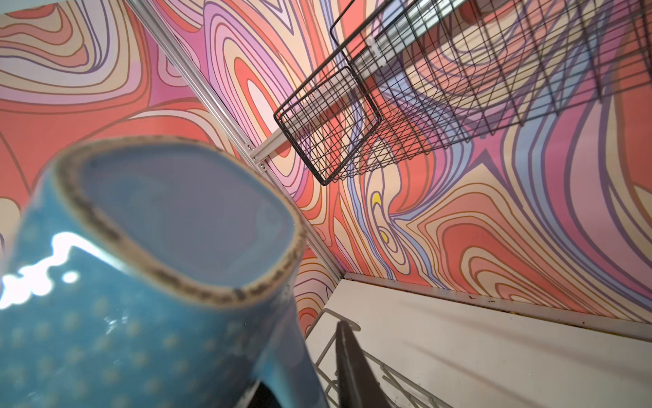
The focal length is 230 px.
**Question:** What is the depth value of the handle at [282, 371] (m)?
**Answer:** 0.058 m

**Question:** distance the handle at [282, 371] and the point at [275, 137]
Report lengths in m.
**Answer:** 0.503 m

**Question:** please estimate depth for the point at [453, 20]
Report lengths in m.
**Answer:** 0.255 m

**Question:** distance camera the point at [275, 137]
Report lengths in m.
**Answer:** 0.521 m

**Question:** Tell me how far into the scene the point at [499, 101] sits, measured from the camera. Report lengths in m.
**Answer:** 0.274 m

**Question:** In terms of depth, which comes first from the camera: the point at [347, 125] or the point at [191, 110]?
**Answer:** The point at [347, 125]

